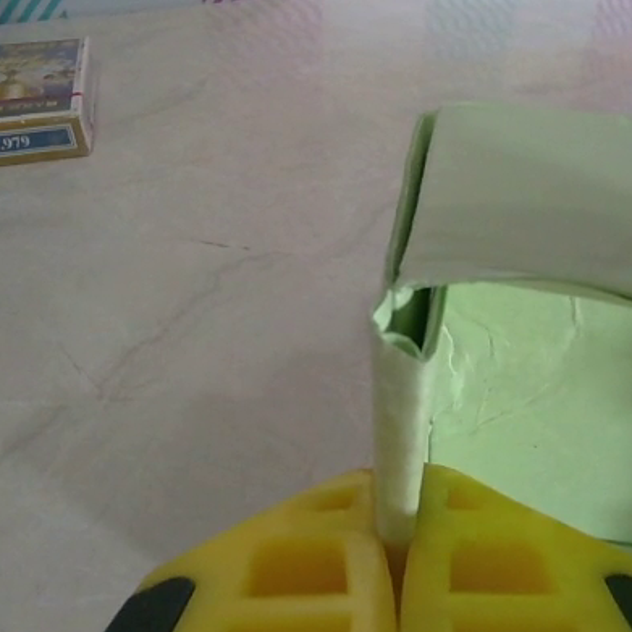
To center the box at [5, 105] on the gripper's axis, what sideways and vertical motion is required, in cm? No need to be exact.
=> 15 centimeters left; 2 centimeters up.
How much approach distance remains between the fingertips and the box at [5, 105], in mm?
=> About 189 millimeters.
